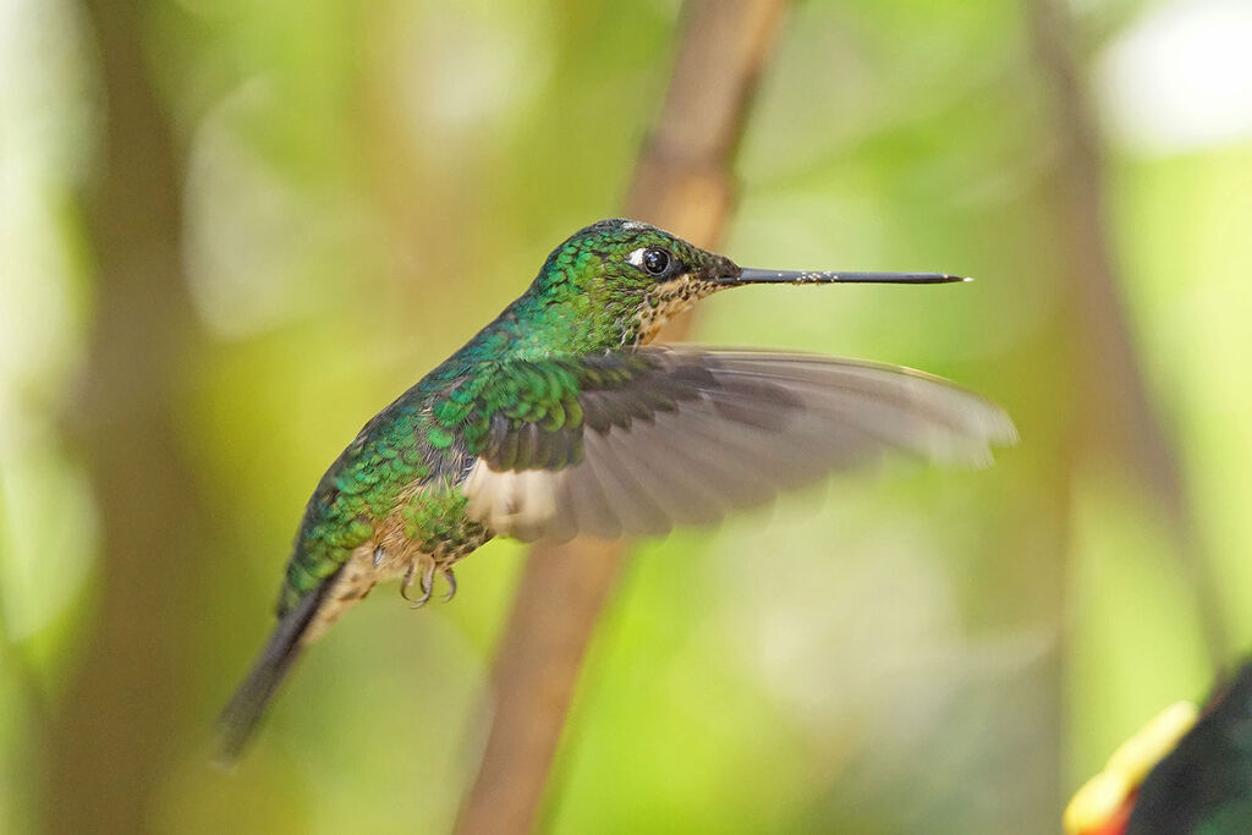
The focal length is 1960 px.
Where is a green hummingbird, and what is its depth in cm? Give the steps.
Location: (594, 432)
Edge pixels: (295, 544), (951, 275)
Size in the image = √((951 - 295)² + (544 - 275)²) = 709 px
True size ≈ 9.7 cm
Distance = focal length × true size / size in the image = 1960 × 9.7 / 709 = 26.8 cm
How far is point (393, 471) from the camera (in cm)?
28.2
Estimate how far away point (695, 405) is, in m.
0.259
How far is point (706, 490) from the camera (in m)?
0.251
